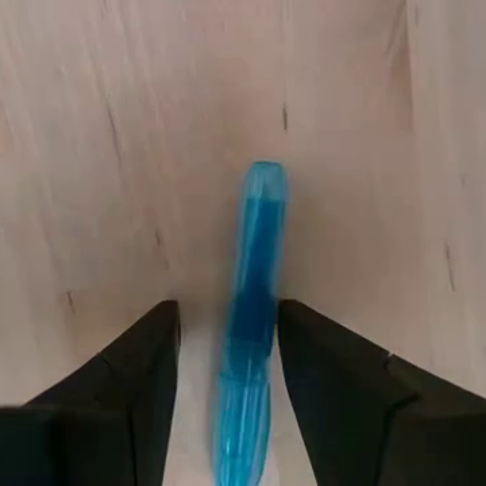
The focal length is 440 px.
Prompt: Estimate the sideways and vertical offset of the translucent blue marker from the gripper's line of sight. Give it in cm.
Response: right by 0.4 / up by 0.9

